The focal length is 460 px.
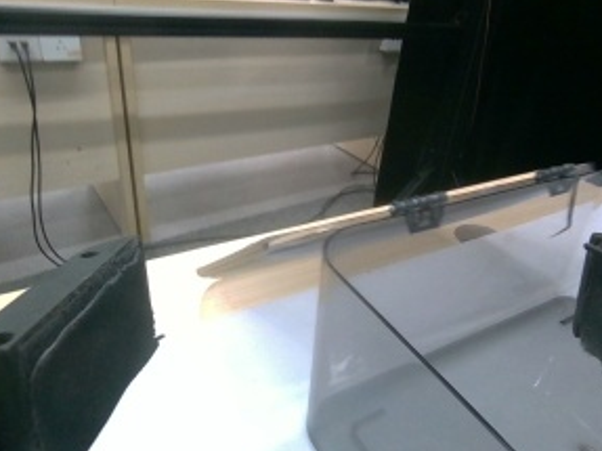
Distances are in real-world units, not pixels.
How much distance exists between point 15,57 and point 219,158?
2.025 feet

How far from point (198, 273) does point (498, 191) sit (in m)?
0.199

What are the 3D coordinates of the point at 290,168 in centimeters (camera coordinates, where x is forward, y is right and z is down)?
(209.8, -4.6, -26.1)

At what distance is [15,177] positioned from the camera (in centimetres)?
116.0

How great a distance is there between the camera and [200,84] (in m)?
1.336

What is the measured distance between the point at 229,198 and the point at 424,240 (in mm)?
1636

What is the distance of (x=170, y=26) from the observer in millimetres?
867

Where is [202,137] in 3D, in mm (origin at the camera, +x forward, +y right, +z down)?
(1425, -305, -275)

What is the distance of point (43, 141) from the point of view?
1.154 m

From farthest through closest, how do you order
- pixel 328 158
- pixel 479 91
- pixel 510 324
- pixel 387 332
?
pixel 328 158
pixel 479 91
pixel 510 324
pixel 387 332

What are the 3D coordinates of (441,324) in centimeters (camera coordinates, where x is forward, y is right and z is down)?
(25.4, 7.9, 5.6)

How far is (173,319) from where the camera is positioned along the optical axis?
261 mm

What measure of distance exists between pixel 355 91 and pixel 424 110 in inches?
14.61

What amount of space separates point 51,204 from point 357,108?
1.152 m

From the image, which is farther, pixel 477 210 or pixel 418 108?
pixel 418 108

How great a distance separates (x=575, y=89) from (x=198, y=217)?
4.146ft

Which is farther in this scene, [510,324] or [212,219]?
[212,219]

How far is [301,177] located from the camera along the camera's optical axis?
6.634 ft

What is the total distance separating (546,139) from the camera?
51.69 inches

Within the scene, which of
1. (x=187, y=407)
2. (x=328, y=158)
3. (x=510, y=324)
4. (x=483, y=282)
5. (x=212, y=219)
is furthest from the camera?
(x=328, y=158)

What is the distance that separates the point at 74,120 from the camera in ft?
3.860

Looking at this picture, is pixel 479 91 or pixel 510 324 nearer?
pixel 510 324

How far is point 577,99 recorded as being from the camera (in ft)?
3.969
